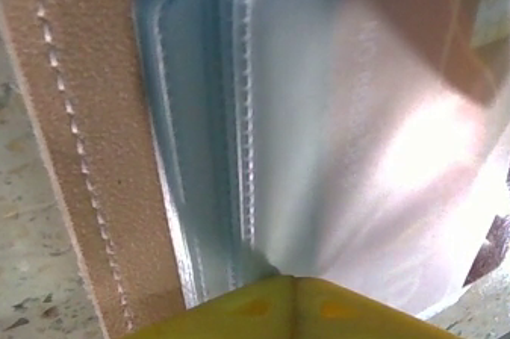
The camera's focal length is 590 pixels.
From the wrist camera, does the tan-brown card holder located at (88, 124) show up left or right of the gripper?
left
